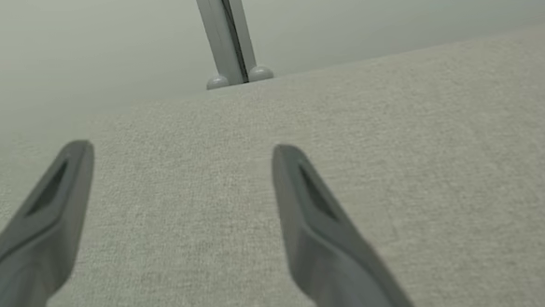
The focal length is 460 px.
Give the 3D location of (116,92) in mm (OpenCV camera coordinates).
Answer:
(-268, -105, 752)

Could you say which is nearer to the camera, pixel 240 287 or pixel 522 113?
pixel 240 287

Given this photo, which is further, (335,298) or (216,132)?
(216,132)

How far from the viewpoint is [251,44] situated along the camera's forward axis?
70.8 centimetres

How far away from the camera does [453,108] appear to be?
0.332 m

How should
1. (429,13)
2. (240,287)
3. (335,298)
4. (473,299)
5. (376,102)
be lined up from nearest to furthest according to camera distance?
(335,298) → (473,299) → (240,287) → (376,102) → (429,13)

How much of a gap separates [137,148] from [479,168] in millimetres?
240

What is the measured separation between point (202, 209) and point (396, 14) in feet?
1.662

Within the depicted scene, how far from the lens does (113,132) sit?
1.332 feet

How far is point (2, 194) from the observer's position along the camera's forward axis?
1.143 feet

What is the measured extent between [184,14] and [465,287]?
57.1 centimetres

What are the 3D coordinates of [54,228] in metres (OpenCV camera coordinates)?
(-0.038, 0.013, 0.075)

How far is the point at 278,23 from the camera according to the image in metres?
0.686

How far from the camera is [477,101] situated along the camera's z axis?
0.334 m

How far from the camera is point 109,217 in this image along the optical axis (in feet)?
0.969

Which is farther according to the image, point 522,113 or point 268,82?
point 268,82

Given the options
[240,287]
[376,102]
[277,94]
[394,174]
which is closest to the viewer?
[240,287]

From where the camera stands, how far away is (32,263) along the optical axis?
69mm

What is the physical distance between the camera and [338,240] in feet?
0.267

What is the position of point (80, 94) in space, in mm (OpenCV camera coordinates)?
(-334, -103, 754)

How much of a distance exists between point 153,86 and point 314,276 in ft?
2.322

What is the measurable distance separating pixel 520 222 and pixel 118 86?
0.646m

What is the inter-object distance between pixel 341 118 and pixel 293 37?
38.5 centimetres
